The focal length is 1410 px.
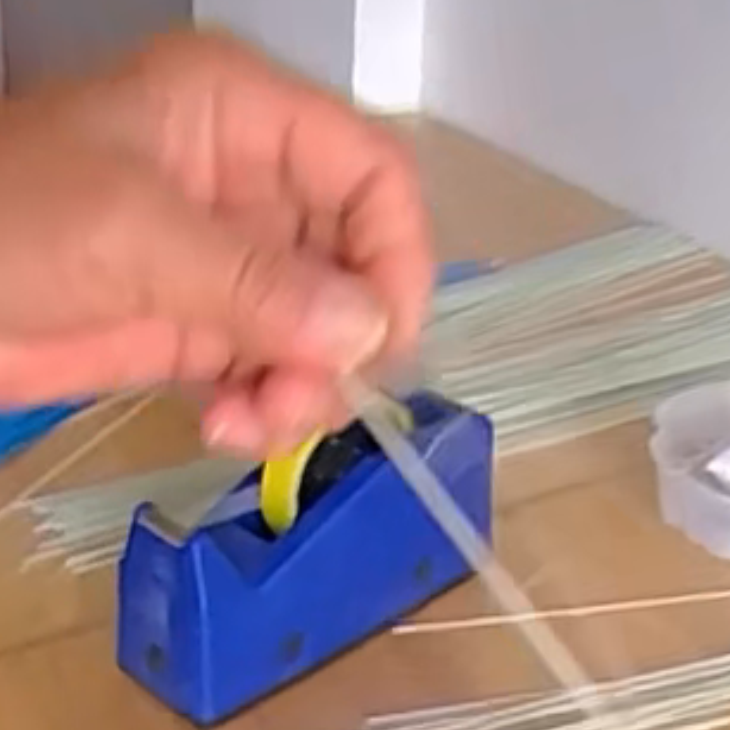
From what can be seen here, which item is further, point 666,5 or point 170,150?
point 666,5

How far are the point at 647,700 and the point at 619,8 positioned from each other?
52.1cm

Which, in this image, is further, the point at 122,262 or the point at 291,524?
the point at 291,524

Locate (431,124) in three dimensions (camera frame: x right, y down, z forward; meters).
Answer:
(0.056, -0.201, 1.181)

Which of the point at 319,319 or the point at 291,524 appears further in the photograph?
the point at 291,524

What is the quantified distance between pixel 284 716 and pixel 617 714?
15.7cm

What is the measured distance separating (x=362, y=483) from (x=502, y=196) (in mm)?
581

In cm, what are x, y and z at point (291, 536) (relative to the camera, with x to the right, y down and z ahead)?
(-3.5, 8.2, 67.8)

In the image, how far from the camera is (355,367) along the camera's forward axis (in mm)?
277

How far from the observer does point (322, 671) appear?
69.4 cm

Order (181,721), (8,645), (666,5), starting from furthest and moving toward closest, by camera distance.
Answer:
1. (666,5)
2. (8,645)
3. (181,721)

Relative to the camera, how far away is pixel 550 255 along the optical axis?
4.084 ft

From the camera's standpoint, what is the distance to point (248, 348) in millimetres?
283

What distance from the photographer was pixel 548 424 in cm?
95.0

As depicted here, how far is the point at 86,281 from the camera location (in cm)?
26.4

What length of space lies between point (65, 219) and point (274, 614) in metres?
0.434

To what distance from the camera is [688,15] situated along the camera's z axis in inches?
38.78

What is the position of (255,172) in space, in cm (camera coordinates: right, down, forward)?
(-2.2, -3.9, 28.7)

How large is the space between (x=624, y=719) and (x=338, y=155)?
0.449 metres

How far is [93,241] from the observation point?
26.0 cm

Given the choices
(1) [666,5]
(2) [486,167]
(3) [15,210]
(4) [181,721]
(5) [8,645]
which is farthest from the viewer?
(2) [486,167]

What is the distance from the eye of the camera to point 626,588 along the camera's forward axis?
0.790 m

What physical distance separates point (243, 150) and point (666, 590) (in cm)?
56.4
